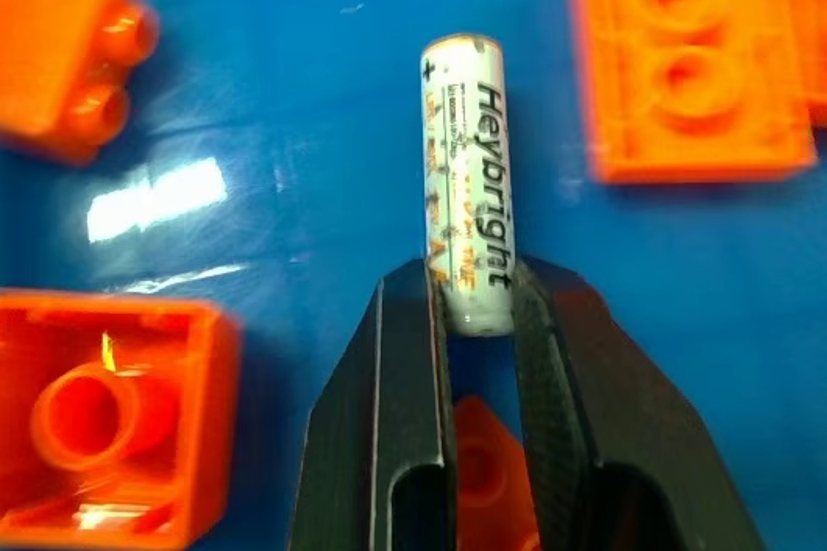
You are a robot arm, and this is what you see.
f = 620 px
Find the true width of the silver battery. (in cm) 1.4
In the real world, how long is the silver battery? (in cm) 5.0
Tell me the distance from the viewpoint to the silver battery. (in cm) 9.9
